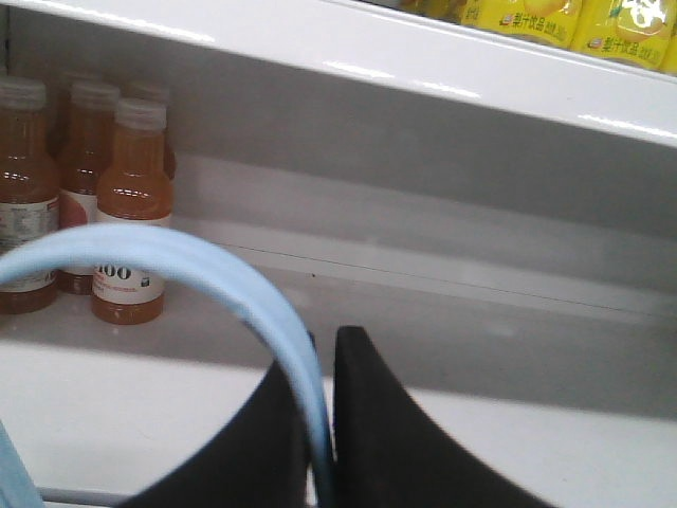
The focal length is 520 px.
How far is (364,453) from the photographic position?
72 millimetres

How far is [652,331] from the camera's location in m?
0.704

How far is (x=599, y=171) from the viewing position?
609 millimetres

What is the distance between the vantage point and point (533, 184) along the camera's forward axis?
612 mm

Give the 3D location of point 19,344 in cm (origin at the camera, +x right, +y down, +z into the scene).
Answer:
(-24.9, 9.2, 42.6)

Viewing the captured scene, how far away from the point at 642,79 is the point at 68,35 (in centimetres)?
52.0

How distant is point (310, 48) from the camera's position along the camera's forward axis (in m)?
0.214

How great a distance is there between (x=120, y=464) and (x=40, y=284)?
0.615 feet

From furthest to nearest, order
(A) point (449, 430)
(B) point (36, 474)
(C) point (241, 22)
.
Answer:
(A) point (449, 430) > (B) point (36, 474) > (C) point (241, 22)

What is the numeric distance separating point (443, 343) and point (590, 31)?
0.360m

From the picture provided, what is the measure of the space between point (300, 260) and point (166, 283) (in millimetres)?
166

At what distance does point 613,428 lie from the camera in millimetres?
506

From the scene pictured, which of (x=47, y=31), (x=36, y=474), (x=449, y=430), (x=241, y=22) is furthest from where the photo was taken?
(x=47, y=31)

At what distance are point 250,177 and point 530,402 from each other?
1.236 ft

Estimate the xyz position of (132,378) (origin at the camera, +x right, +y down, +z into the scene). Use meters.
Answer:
(-0.156, 0.118, 0.421)

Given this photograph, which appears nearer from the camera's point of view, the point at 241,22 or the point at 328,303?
the point at 241,22

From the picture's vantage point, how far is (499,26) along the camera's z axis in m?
0.278

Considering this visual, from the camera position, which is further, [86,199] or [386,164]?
[386,164]

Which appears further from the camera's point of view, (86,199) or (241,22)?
(86,199)

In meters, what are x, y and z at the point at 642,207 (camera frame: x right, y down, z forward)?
(0.371, -0.027, 0.632)

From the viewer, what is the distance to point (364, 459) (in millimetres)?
71

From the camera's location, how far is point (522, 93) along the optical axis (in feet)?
0.751

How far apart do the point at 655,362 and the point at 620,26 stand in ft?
1.616
